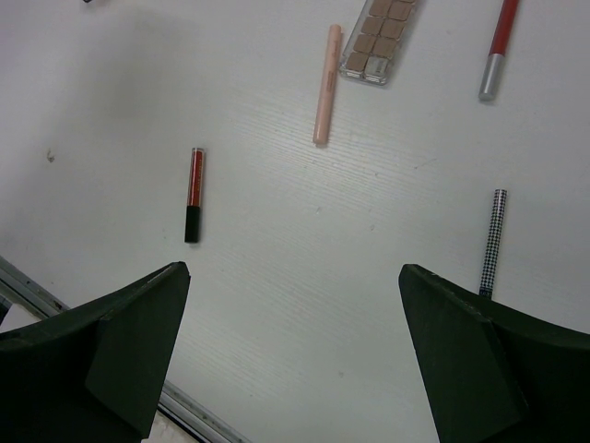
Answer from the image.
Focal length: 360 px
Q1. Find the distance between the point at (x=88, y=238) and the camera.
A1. roughly 420 mm

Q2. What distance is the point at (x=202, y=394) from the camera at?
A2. roughly 342 mm

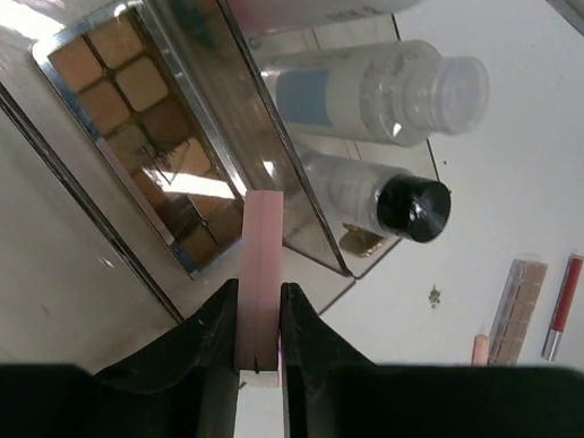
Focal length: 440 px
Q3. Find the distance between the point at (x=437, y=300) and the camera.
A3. roughly 383 mm

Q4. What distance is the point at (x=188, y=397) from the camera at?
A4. roughly 59 mm

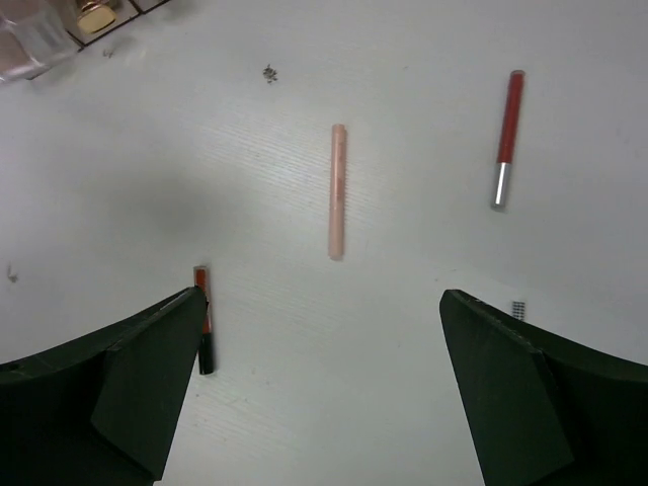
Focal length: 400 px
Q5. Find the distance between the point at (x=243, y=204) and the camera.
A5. roughly 401 mm

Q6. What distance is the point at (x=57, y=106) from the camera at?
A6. roughly 452 mm

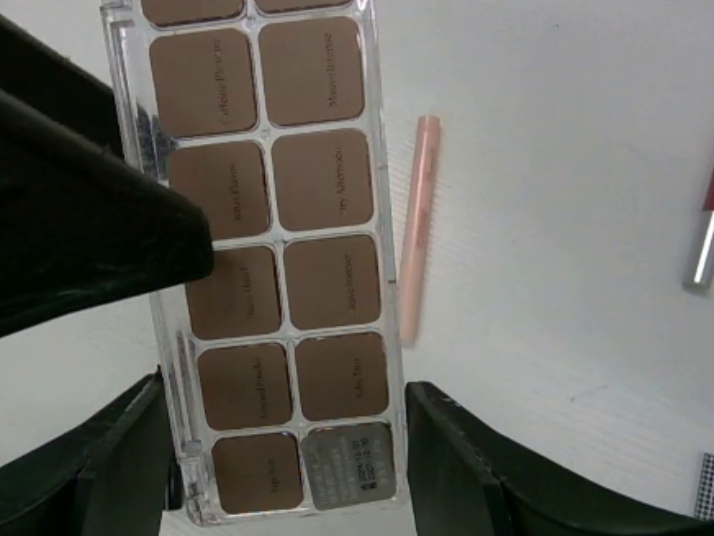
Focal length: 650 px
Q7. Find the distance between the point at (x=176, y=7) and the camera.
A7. roughly 119 mm

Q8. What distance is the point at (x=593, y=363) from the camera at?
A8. roughly 357 mm

